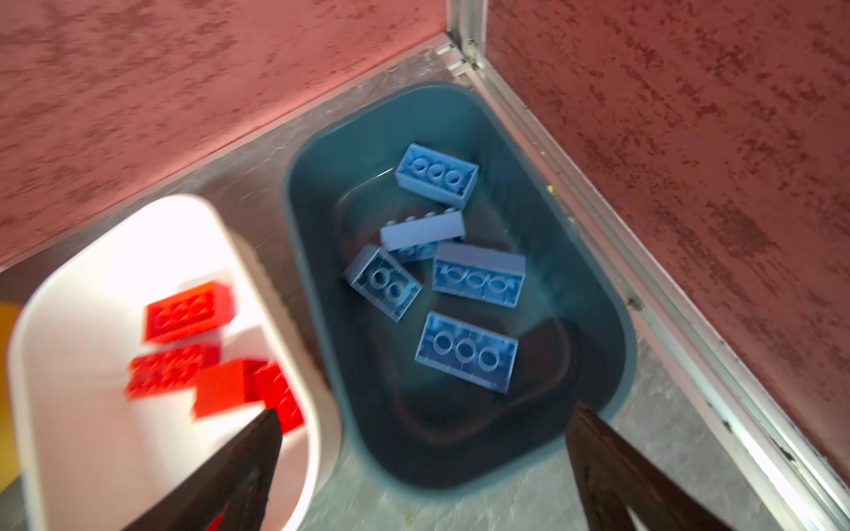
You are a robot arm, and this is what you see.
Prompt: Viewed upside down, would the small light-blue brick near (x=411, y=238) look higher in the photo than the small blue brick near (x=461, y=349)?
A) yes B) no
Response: B) no

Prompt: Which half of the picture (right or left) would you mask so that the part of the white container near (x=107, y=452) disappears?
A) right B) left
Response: B) left

